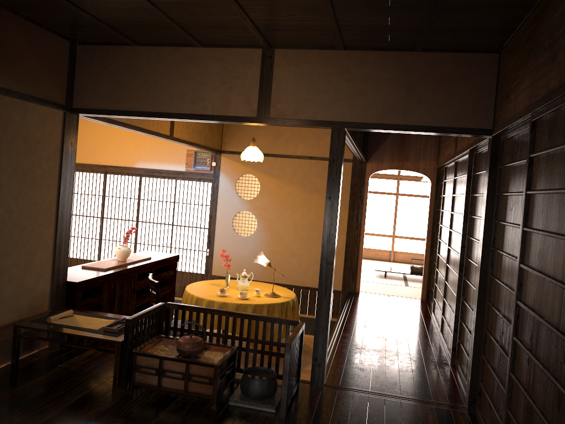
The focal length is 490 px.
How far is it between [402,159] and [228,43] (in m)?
4.26

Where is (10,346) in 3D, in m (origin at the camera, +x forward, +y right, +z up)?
(3.74, -2.08, -1.13)

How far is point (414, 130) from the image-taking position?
3619 millimetres

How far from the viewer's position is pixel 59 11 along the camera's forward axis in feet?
11.2

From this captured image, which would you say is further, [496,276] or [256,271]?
[256,271]

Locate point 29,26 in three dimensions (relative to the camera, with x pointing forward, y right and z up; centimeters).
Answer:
(367, -190, 128)

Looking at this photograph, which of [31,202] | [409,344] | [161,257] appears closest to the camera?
[31,202]

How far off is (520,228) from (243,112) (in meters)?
2.21

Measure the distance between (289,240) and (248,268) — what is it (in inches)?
32.2

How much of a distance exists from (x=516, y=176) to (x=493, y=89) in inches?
32.2

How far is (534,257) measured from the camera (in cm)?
238

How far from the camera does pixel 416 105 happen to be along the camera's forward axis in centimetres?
362

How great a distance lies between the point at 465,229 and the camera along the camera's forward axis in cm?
453

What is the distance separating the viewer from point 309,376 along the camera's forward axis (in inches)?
202

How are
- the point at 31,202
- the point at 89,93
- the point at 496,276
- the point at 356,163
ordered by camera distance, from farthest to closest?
the point at 356,163 > the point at 89,93 > the point at 31,202 > the point at 496,276

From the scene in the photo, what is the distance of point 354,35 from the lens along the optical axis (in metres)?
3.40

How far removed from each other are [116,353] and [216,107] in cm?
199

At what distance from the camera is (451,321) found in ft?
15.9

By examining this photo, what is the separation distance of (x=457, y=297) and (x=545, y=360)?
2486 mm

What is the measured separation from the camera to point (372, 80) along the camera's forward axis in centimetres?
369

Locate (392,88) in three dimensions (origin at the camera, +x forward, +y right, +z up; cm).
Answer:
(366, 82, 82)

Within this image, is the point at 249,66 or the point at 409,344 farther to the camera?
the point at 409,344

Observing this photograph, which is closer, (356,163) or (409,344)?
(409,344)
